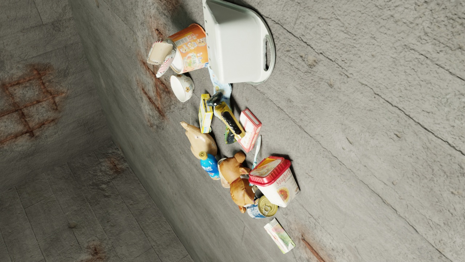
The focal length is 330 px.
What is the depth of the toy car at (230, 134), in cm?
117.5
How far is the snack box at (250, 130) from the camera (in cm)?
109.2
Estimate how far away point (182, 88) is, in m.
1.27
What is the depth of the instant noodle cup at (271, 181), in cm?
100.9
